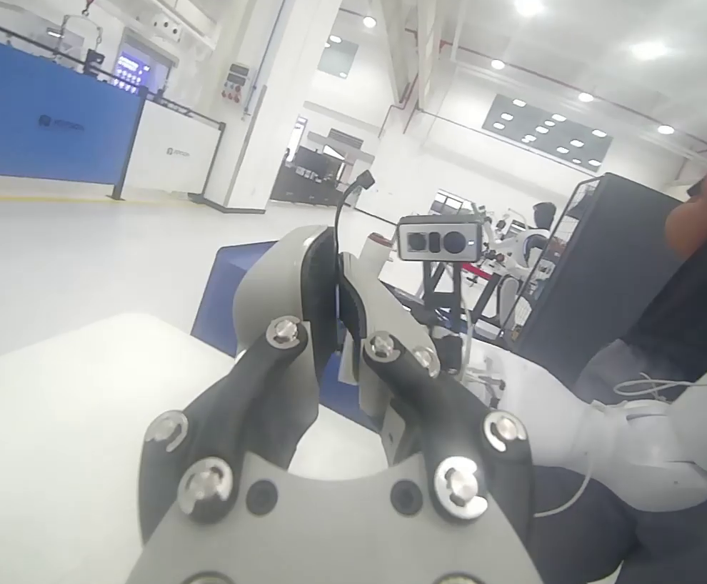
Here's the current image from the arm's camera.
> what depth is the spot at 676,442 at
37.2 centimetres
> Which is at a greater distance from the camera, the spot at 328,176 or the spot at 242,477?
the spot at 328,176
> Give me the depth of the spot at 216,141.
413.7 centimetres
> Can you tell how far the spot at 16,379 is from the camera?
42.2 centimetres
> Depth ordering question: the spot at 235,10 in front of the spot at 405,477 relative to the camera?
no
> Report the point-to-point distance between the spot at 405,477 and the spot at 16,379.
58.2 centimetres
